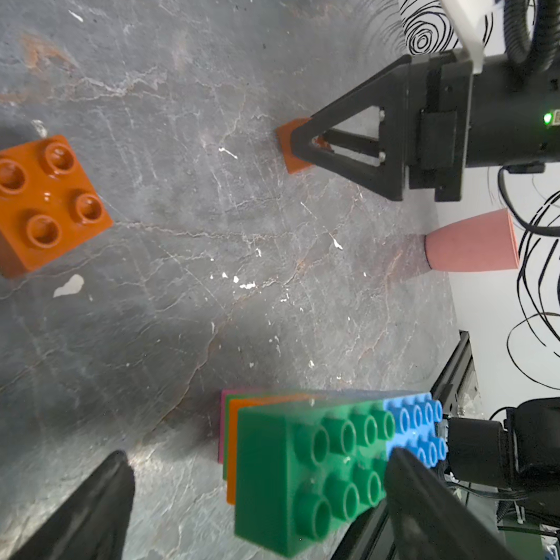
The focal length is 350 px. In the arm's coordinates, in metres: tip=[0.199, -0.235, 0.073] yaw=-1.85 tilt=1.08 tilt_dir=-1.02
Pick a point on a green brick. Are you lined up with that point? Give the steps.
Green brick: pixel (307, 476)
Going straight down, the gripper lands at: (257, 460)
Offset right in the picture ≈ 0.010 m
Offset up in the picture ≈ -0.005 m
Picture right, in the arm's axes = (cos(yaw), sin(yaw)) = (cos(-1.85), sin(-1.85)) = (-0.276, -0.961)
Picture up, in the arm's axes = (-sin(yaw), cos(yaw)) = (0.961, -0.276)
Move = offset right × picture right + offset up × picture up = 0.010 × (-0.276, -0.961) + (-0.005) × (0.961, -0.276) = (-0.008, -0.008) m
New position = tip + move = (0.199, -0.235) + (-0.008, -0.008) = (0.191, -0.243) m
Distance to move = √((-0.008)² + (-0.008)²) = 0.011 m
Lined up (within 0.02 m)? 0.011 < 0.02, so yes
